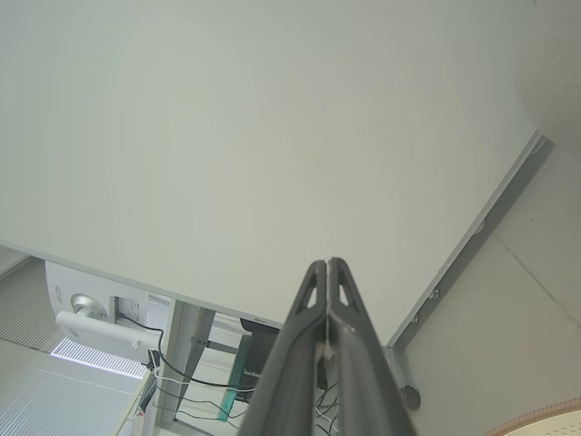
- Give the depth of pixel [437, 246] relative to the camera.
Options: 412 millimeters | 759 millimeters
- 759 millimeters
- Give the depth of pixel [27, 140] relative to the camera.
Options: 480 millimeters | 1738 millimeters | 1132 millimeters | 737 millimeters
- 737 millimeters
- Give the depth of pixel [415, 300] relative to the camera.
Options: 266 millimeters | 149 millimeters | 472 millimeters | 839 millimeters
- 839 millimeters
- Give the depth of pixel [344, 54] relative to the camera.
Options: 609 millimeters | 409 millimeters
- 609 millimeters
